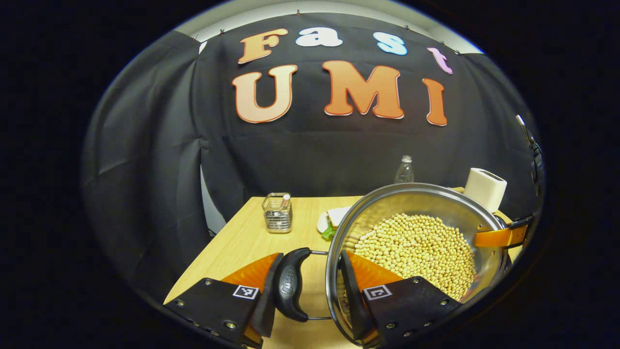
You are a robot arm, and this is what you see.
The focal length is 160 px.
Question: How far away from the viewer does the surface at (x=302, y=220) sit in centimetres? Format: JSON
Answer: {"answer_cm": 48.1}

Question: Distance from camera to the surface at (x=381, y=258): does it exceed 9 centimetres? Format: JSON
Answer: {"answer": true}

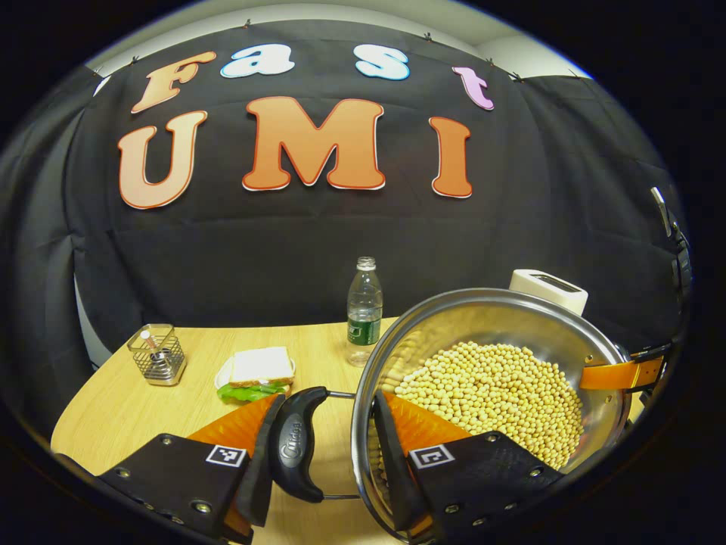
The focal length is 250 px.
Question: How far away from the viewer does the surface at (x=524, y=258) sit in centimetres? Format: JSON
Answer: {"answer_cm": 85.1}

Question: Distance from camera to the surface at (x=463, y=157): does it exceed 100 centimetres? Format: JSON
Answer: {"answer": false}

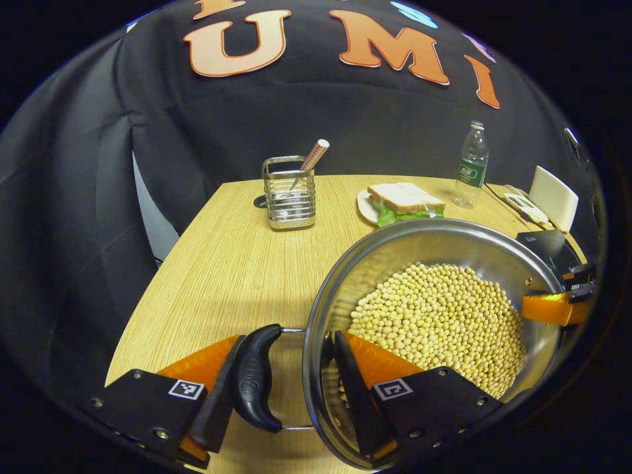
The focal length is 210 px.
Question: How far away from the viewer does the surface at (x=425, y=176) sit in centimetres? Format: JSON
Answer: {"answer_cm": 61.5}

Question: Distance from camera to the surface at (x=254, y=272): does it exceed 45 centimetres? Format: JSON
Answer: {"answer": false}

